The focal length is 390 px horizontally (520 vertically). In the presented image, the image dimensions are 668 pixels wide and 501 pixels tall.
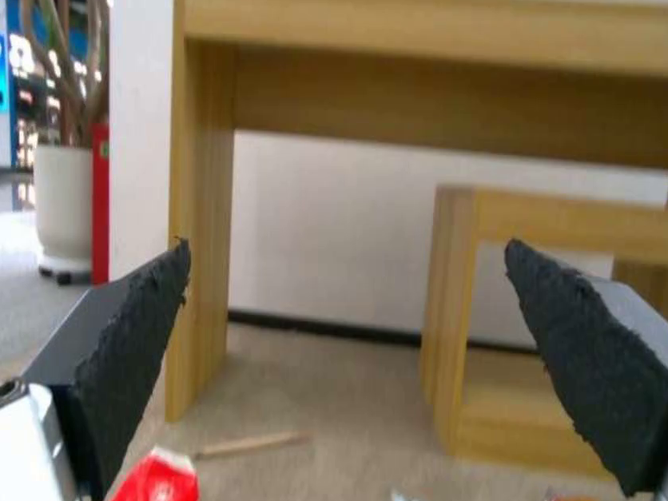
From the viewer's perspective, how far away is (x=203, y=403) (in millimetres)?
960

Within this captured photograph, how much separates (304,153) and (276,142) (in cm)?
10.7

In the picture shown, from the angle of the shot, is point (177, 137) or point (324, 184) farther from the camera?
point (324, 184)

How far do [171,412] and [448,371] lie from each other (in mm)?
654

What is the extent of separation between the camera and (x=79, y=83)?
1741 millimetres

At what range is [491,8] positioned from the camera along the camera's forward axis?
785 mm

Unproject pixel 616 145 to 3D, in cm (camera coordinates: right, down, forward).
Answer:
(78.5, -22.0, 110.2)

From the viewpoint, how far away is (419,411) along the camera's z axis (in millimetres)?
1042

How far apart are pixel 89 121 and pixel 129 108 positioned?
48.4 cm

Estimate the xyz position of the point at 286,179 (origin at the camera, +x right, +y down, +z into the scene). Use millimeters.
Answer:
(-179, -197, 1435)

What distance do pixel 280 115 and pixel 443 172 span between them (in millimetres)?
619

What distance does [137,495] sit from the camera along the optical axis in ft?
2.045

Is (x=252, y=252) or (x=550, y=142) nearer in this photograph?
(x=550, y=142)

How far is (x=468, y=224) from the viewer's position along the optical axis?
848 mm

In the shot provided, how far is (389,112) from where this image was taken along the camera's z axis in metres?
1.124

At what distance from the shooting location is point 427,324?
1.133m

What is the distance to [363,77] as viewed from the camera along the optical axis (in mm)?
1114

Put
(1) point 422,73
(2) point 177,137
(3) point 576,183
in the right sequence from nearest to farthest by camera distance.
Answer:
(2) point 177,137
(1) point 422,73
(3) point 576,183

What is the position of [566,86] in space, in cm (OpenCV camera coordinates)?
(63.6, -33.7, 108.5)

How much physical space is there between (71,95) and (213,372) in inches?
51.07

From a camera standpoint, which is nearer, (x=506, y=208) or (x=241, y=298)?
(x=506, y=208)

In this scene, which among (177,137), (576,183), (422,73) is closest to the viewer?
(177,137)

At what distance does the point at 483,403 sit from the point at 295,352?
61.8cm
